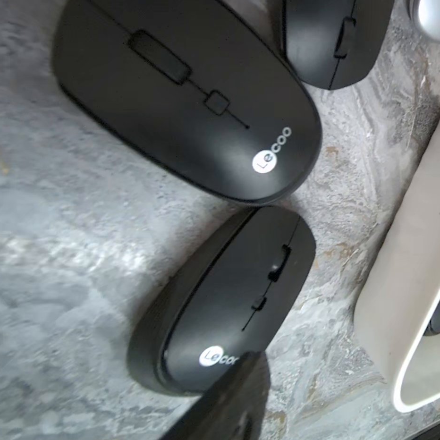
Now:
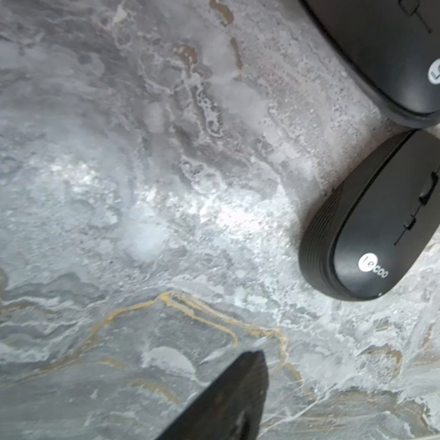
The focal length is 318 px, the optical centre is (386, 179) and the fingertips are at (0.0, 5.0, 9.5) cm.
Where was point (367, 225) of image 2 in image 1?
[205, 318]
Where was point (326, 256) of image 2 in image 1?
[157, 361]
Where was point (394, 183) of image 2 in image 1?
[236, 268]
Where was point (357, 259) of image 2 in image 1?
[197, 356]
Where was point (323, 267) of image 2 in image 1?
[155, 373]
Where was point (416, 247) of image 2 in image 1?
[276, 317]
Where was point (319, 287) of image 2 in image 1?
[158, 389]
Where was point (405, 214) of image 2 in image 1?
[252, 296]
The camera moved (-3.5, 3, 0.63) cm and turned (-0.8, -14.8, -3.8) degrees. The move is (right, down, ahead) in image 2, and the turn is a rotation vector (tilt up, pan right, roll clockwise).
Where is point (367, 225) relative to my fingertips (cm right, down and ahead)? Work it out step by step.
Match in image 1: (205, 318)
Lens distortion: small
Without the rotation = (205, 318) rotated by (0.8, 14.8, 3.8) degrees = (295, 290)
Parallax in x = 295 − 367 = -72 px
Pixels from centre = 295 − 386 = -91 px
Depth = (focal length × move right − pixels from centre × move ahead) / parallax = (318 × (-3.5) − (-91) × 0.63) / (-72) = (-1113 − (-57.33)) / (-72) = -1055.67 / (-72) = 14.7 cm
Right of the camera = (x − centre x) × depth / focal length = (367 − 386) × 14.7 / 318 = -0.9 cm
Down from the camera = (y − centre y) × depth / focal length = (225 − 179) × 14.7 / 318 = 2.1 cm
Offset = (right, down, depth) − fingertips = (-0.9, 2.1, 14.7) − (0.0, 5.0, 9.5) = (-0.9, -2.9, 5.2) cm
Between the fingers? no
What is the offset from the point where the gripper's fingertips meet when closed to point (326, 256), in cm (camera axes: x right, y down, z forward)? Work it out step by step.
Match in image 1: (157, 361)
Lens distortion: small
Without the rotation = (157, 361) rotated by (0.8, 14.8, 3.8) degrees = (256, 320)
Parallax in x = 256 − 326 = -70 px
Pixels from centre = 256 − 386 = -130 px
Depth = (focal length × move right − pixels from centre × move ahead) / parallax = (318 × (-3.5) − (-130) × 0.63) / (-70) = (-1113 − (-81.9)) / (-70) = -1031.1 / (-70) = 14.7 cm
Right of the camera ≈ -2.8 cm
Down from the camera ≈ 3.3 cm
Offset = (right, down, depth) − fingertips = (-2.8, 3.3, 14.7) − (0.0, 5.0, 9.5) = (-2.8, -1.7, 5.2) cm
Between the fingers? no
